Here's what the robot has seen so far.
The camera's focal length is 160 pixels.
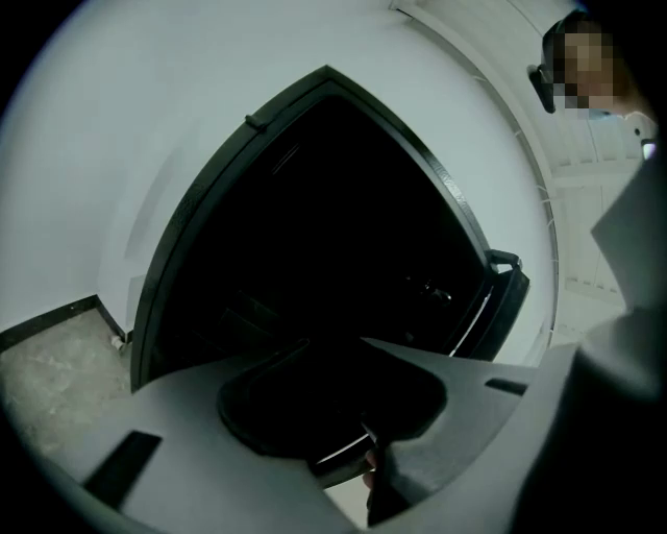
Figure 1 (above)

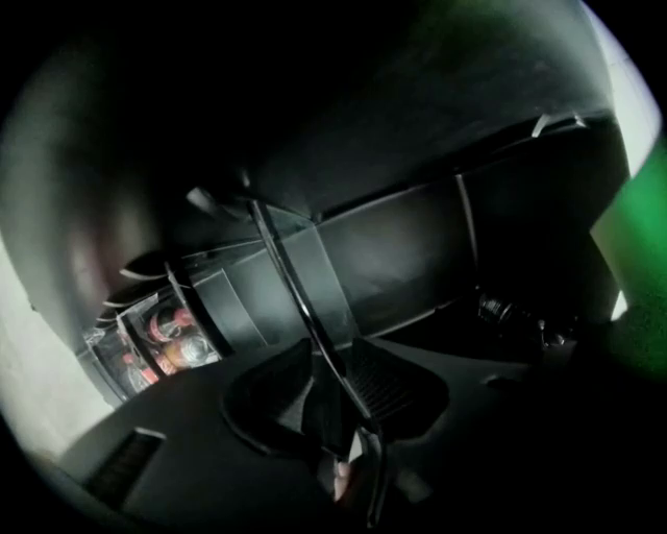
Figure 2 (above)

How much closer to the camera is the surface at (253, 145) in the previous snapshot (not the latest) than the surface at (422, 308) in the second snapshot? 21.6 cm
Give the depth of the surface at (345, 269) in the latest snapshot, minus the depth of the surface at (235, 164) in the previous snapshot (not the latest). 19.6 cm
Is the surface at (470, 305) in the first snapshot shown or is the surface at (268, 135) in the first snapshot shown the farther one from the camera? the surface at (470, 305) in the first snapshot shown
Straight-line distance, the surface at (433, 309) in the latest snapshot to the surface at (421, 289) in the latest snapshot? 6.7 cm
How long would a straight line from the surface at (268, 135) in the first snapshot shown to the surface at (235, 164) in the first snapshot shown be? 3.8 cm
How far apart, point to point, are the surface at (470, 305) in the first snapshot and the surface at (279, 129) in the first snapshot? 32.0 cm
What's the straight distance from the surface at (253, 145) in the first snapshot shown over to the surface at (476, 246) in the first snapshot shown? 28.0 cm
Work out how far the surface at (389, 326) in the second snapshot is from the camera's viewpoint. 33.3 cm
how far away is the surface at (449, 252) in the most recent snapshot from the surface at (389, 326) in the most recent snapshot 21.0 cm
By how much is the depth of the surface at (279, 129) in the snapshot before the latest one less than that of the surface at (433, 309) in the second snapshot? 21.4 cm
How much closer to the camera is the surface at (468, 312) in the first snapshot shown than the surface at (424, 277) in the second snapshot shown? 11.5 cm
